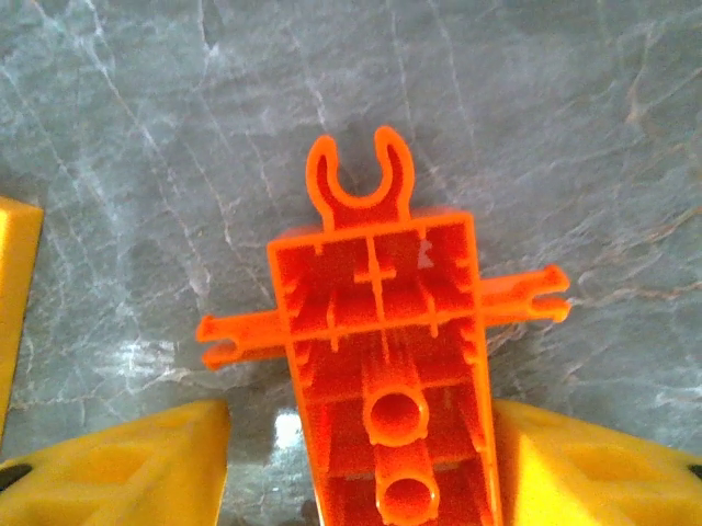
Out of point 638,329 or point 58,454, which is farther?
point 638,329

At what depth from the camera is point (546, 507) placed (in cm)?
6.5

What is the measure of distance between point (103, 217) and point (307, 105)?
48 mm

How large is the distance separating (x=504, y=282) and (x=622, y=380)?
0.04m

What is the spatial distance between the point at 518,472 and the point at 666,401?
0.04 meters

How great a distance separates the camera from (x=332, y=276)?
0.254 feet

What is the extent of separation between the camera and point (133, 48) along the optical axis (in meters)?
0.08

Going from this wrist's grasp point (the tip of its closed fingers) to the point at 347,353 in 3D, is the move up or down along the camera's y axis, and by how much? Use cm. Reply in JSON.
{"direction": "up", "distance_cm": 1.8}

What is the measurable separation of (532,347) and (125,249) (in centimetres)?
8.9

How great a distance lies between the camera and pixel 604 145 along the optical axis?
0.276 ft

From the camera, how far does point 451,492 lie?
0.08m

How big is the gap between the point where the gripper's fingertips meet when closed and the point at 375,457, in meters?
0.02

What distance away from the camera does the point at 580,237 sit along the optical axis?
0.288ft

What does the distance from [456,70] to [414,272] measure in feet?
0.13

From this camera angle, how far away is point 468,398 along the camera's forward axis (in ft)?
0.25

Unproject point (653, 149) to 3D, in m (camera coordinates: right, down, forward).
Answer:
(0.059, -0.022, 0.084)

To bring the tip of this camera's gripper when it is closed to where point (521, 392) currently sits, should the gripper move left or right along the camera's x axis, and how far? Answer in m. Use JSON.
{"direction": "right", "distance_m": 0.036}

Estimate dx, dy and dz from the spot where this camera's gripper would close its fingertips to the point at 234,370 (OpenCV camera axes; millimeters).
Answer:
(-27, -11, 0)

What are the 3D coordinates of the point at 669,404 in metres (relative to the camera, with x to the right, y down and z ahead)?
(0.070, 0.032, 0.094)

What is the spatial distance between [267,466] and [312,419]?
3.4 cm

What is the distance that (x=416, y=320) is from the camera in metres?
0.07

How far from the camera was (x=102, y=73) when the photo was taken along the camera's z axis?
0.08 metres

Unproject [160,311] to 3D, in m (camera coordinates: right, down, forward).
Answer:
(-0.042, 0.011, 0.091)
